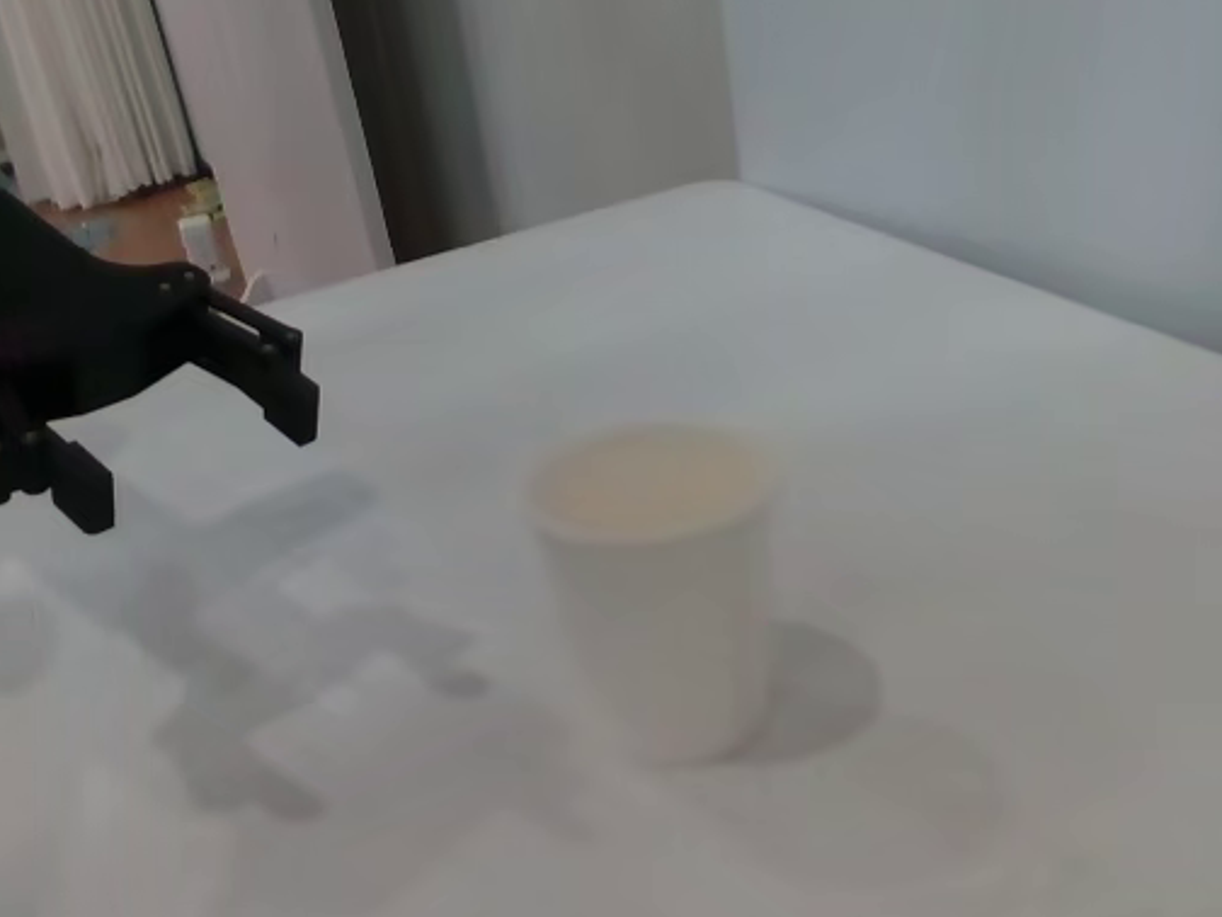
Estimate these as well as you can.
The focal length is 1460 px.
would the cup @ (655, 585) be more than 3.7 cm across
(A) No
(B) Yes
B

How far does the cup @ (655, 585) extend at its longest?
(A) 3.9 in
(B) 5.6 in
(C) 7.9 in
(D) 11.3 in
A

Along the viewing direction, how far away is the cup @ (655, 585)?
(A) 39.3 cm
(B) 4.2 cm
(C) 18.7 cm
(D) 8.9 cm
A

